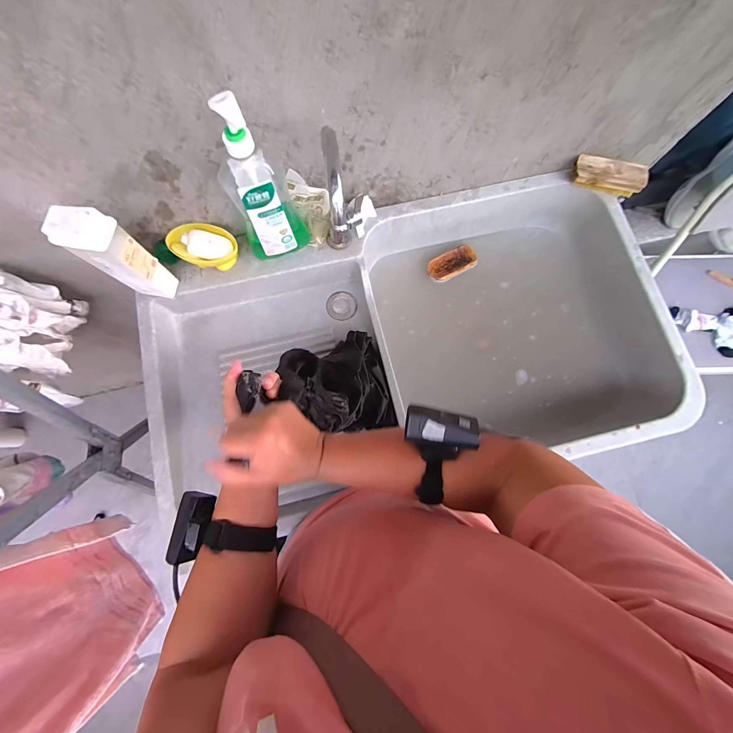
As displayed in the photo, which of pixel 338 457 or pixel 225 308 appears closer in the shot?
pixel 338 457

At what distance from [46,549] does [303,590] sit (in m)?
0.447

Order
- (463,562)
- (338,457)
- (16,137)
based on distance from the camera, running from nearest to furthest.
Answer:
(463,562)
(338,457)
(16,137)

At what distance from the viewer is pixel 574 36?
0.408 m

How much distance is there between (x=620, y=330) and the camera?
643 millimetres

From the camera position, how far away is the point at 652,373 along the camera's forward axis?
1.978 feet

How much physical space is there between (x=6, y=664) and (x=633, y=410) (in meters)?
1.016

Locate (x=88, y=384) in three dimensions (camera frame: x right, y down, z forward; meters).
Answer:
(-0.972, 0.066, 1.118)

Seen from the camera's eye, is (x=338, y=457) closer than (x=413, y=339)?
Yes

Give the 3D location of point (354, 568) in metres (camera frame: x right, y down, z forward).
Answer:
(-0.011, 0.189, 0.298)

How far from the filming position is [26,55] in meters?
0.317

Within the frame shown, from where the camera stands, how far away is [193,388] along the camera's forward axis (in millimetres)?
638

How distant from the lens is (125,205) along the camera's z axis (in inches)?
20.13

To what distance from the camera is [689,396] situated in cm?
55.6

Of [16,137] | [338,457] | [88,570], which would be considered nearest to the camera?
[338,457]

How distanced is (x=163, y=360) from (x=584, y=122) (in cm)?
85.0

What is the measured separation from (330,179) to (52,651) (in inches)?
28.09

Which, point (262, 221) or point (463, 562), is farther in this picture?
point (262, 221)

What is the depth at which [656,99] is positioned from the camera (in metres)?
0.522

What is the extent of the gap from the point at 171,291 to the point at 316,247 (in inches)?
11.12

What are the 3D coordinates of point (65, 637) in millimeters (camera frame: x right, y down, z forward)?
(-427, 384, 453)

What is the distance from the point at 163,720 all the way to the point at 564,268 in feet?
2.844

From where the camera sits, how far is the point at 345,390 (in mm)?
519
